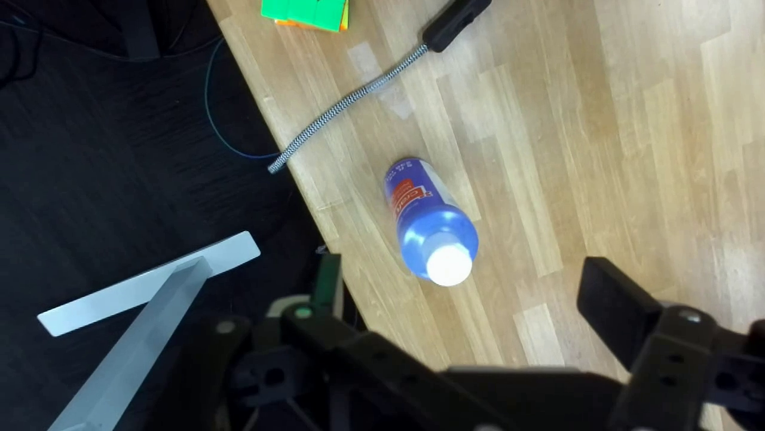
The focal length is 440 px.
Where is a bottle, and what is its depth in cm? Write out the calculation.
Pixel: (437, 232)
Endpoints: (397, 230), (464, 212)
Size in the image = √((464 − 397)² + (230 − 212)²) = 69 px
Real size ≈ 4.4 cm
Distance from the camera = focal length × real size ÷ size in the image = 440 × 4.4 ÷ 69 = 28.1 cm
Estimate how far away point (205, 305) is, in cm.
125.6
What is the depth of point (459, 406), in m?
0.075
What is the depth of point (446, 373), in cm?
9.7
